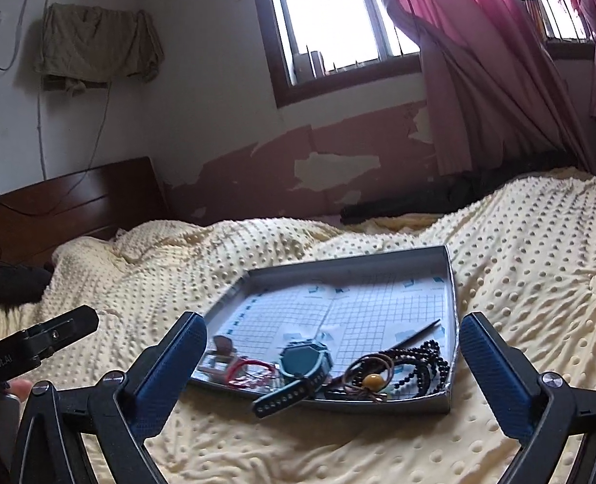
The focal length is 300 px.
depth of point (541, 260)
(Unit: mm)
around 281 millimeters
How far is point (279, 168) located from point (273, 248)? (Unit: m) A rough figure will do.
around 0.77 meters
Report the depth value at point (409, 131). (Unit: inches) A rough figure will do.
around 41 inches
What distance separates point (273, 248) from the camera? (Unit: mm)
around 648 millimeters
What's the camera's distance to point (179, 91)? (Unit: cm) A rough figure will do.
around 141 centimeters
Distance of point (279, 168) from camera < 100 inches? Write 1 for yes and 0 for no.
1
